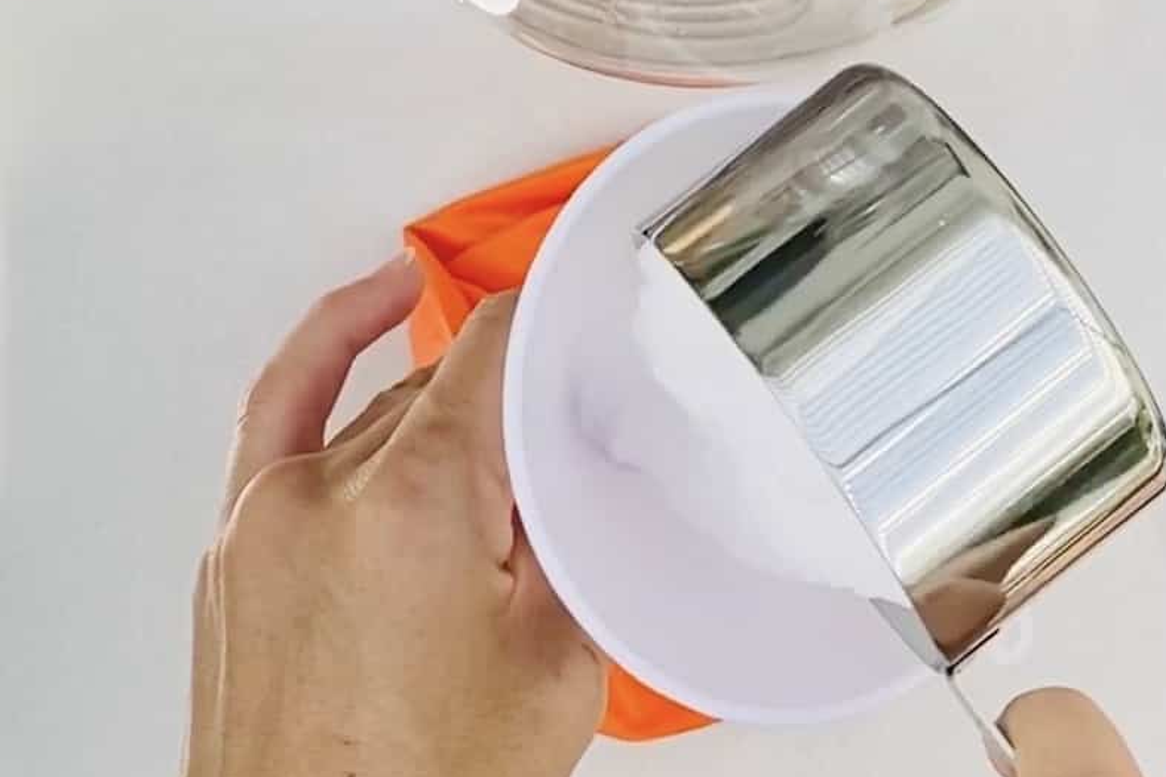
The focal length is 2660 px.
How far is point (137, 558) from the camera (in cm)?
49.3
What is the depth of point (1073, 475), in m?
0.39
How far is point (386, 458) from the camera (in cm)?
46.8
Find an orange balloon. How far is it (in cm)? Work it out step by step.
Location: (490, 269)
Opposite edges: (468, 197), (641, 736)
Size in the image = √((641 - 468)² + (736 - 197)²) = 566 px
Physical size ≈ 10.6 cm
Depth = focal length · physical size / size in the image = 2660 · 10.6 / 566 = 49.8 cm
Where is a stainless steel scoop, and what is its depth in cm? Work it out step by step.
Location: (923, 350)
Opposite edges: (786, 119), (1053, 576)
Size in the image = √((1053 - 786)² + (576 - 119)²) = 529 px
Physical size ≈ 7.7 cm
Depth = focal length · physical size / size in the image = 2660 · 7.7 / 529 = 38.7 cm
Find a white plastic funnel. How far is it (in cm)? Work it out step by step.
Location: (620, 509)
Opposite edges: (580, 189), (745, 722)
Size in the image = √((745 - 580)² + (722 - 189)²) = 558 px
Physical size ≈ 9.6 cm
Depth = focal length · physical size / size in the image = 2660 · 9.6 / 558 = 45.8 cm
